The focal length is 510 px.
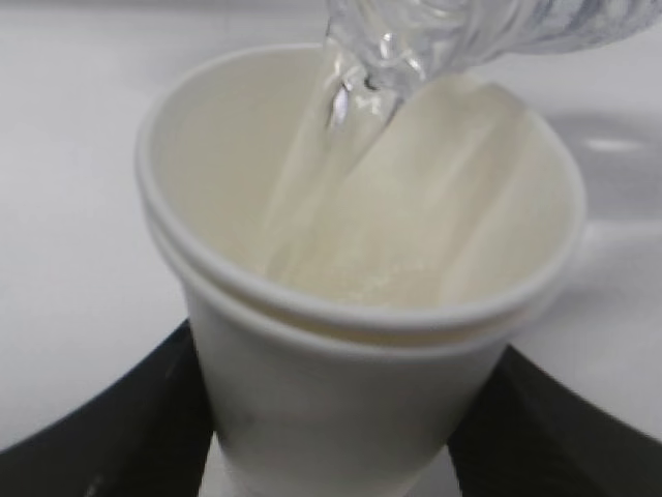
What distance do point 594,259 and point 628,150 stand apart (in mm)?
94

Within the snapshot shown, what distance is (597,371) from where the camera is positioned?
0.577ft

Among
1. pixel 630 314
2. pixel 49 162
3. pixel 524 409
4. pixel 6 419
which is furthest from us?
pixel 49 162

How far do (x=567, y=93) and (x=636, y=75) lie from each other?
6.5 cm

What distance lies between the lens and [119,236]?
0.667 feet

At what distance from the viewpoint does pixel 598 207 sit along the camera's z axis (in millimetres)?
238

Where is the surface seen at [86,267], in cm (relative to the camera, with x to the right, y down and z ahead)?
(-9.3, 1.4, 19.2)

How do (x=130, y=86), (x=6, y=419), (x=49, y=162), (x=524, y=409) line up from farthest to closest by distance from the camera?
(x=130, y=86), (x=49, y=162), (x=6, y=419), (x=524, y=409)

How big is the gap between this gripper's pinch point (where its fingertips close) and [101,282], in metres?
0.107

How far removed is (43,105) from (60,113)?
0.49 inches

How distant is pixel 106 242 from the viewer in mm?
200

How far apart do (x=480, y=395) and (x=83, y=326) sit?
0.456 ft

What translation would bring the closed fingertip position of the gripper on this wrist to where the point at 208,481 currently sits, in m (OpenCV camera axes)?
(-0.033, 0.044, 0.020)

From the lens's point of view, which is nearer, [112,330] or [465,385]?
[465,385]

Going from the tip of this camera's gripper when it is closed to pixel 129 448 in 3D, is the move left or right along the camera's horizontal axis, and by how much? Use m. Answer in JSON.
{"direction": "left", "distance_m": 0.025}

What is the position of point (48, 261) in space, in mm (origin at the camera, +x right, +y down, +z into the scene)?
(-107, 12, 193)

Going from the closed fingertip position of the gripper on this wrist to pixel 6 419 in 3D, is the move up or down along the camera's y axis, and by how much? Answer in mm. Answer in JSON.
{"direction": "down", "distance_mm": 30}

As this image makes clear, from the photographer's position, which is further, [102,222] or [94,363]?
[102,222]

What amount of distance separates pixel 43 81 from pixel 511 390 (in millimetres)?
288

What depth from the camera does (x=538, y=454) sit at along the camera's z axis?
2.64 inches

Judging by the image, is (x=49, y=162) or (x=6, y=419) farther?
(x=49, y=162)

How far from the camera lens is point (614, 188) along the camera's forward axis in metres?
0.249

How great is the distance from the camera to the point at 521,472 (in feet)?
0.238

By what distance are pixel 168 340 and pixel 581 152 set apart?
244 mm

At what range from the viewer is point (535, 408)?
0.076 meters

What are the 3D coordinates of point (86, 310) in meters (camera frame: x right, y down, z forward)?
(-0.086, 0.028, 0.178)

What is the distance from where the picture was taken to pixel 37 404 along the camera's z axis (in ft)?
0.505
